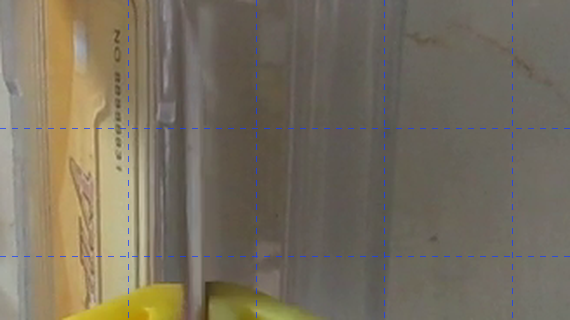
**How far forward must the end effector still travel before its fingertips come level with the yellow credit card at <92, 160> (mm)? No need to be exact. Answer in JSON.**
{"estimate_mm": 48}

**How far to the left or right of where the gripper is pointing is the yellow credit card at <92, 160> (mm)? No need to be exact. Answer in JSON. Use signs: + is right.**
{"right_mm": -21}

